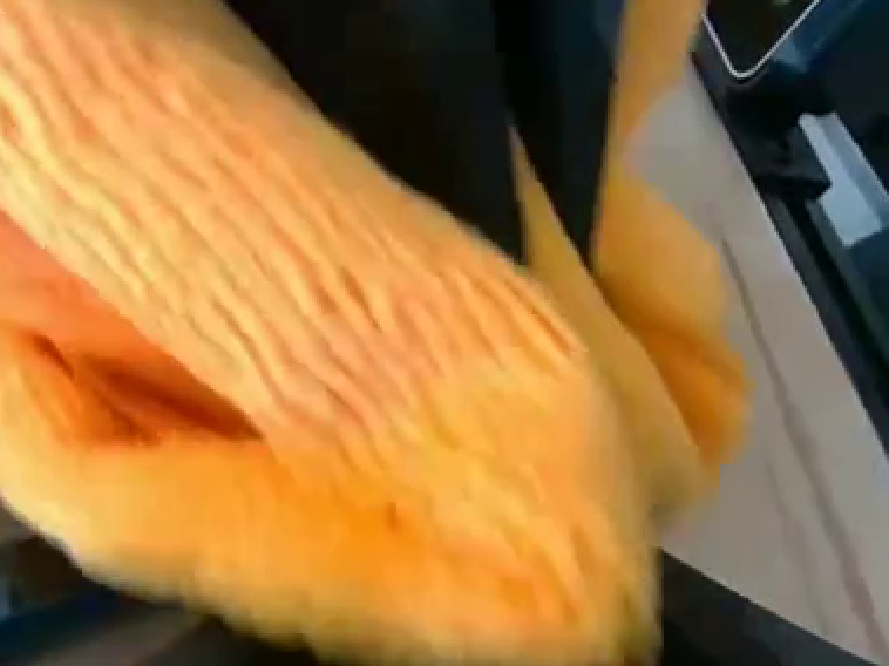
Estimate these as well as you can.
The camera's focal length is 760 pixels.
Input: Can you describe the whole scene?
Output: A fuzzy yellow-orange cloth with a ridged texture fills much of the view, folded and slightly blurred. Dark shapes show behind it at the top, and a pale surface with darker streaks runs along the right. Beyond that surface, dark objects are partly visible in the upper right corner.
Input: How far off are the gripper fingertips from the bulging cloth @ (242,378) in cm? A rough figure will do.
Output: About 5 cm from the bulging cloth @ (242,378).
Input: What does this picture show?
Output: It shows a close-up of a soft, fuzzy yellow-orange cloth bunched up in front of the camera, with a pale surface behind it.
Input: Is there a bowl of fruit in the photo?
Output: No, there isn't one.
